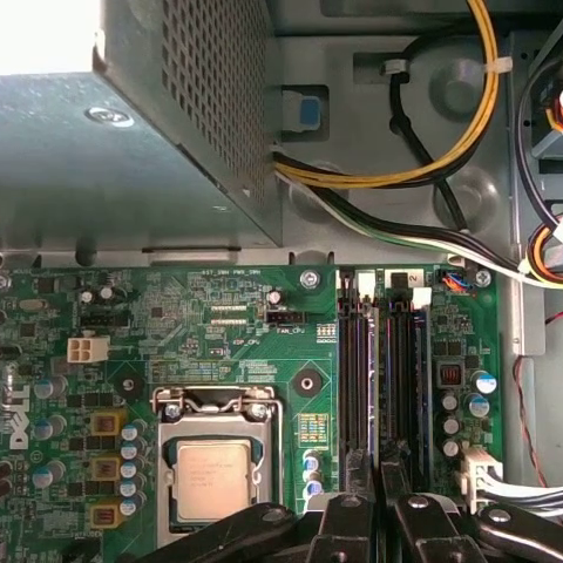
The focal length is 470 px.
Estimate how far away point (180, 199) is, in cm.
12.1
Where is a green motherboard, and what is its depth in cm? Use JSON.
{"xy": [209, 318], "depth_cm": 19.5}
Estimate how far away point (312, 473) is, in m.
0.189
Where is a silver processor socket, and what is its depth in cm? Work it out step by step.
Position in the image: (214, 470)
Endpoints: (157, 467), (283, 462)
Size in the image = sqrt((283 - 157)^2 + (467 - 462)^2) = 126 px
True size: about 5.0 cm
Depth = focal length * true size / size in the image = 470 * 5.0 / 126 = 18.7 cm
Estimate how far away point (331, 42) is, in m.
0.214
